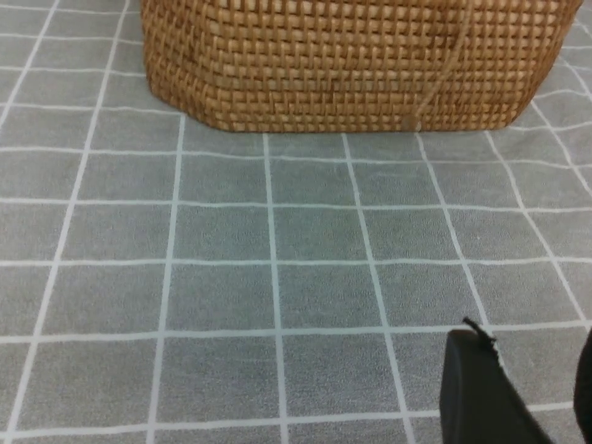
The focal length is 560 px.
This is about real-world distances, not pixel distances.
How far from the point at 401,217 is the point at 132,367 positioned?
0.16 metres

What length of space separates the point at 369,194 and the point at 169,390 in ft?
0.50

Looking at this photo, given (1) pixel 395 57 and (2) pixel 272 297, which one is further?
(1) pixel 395 57

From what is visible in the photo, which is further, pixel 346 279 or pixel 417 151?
pixel 417 151

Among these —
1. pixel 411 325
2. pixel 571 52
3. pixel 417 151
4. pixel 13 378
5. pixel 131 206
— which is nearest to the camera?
pixel 13 378

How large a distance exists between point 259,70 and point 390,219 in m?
0.11

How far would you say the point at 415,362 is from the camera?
23.4cm

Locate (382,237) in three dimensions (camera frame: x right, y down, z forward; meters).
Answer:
(0.045, 0.008, 0.287)

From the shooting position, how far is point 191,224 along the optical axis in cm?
27.8

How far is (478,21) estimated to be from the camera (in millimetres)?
312

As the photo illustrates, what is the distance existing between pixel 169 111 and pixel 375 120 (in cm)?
12.7

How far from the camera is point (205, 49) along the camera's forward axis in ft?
0.99

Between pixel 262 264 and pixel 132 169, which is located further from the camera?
pixel 132 169

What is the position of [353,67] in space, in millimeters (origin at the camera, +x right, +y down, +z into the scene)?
(33, -88, 318)

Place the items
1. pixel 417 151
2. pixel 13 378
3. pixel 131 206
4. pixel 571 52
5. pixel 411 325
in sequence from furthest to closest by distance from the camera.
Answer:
pixel 571 52 → pixel 417 151 → pixel 131 206 → pixel 411 325 → pixel 13 378

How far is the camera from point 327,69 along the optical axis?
0.32m

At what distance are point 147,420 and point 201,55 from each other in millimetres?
192

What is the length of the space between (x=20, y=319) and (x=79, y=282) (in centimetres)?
2.7

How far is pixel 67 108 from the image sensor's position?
1.098ft

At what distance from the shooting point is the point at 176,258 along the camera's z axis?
261 mm

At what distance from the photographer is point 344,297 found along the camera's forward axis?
0.26 metres

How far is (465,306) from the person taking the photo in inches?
10.22

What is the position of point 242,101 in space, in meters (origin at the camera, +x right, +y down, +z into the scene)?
(-0.031, -0.069, 0.322)
